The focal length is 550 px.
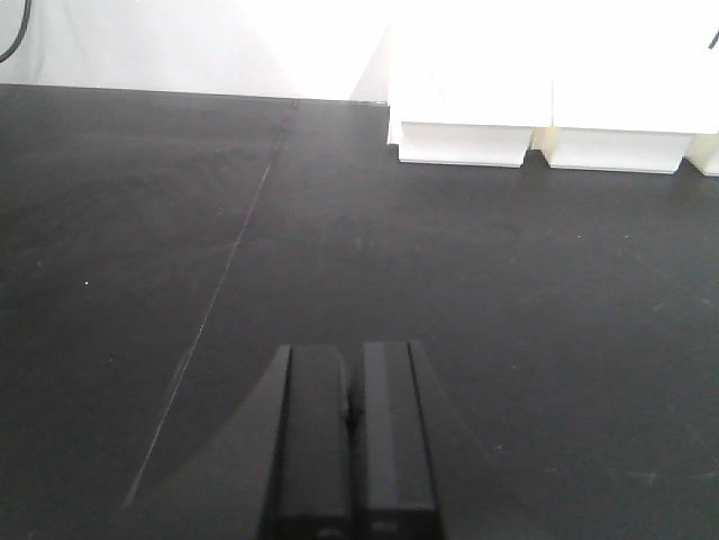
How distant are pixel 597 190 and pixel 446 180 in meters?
0.143

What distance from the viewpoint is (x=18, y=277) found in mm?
393

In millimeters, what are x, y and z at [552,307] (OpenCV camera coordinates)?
(141, 43, 385)

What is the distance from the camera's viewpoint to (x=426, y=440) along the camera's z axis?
0.281 ft

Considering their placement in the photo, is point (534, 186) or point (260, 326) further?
point (534, 186)

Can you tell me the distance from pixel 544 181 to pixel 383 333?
0.943 feet

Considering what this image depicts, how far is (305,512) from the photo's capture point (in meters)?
0.073

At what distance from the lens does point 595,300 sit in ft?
1.291

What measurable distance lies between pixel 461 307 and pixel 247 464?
31.5 centimetres

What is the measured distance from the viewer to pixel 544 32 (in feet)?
2.301

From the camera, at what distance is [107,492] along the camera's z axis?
0.256 meters

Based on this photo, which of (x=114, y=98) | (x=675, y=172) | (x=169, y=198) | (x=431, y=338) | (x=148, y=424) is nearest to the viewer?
(x=148, y=424)

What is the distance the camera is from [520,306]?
38.4cm

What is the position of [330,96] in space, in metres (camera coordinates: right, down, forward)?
(-0.023, -0.204, 0.760)

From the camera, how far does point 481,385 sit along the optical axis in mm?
320

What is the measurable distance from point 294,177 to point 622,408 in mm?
348

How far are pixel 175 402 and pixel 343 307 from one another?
12.3 cm

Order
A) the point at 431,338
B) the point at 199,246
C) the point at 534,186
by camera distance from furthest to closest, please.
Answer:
the point at 534,186 → the point at 199,246 → the point at 431,338

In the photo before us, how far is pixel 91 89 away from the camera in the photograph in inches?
29.63

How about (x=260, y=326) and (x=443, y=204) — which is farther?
(x=443, y=204)

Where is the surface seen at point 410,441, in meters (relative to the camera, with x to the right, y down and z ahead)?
(0.010, 0.030, 0.086)

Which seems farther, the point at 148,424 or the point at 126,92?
the point at 126,92

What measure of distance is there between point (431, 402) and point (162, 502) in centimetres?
4.5
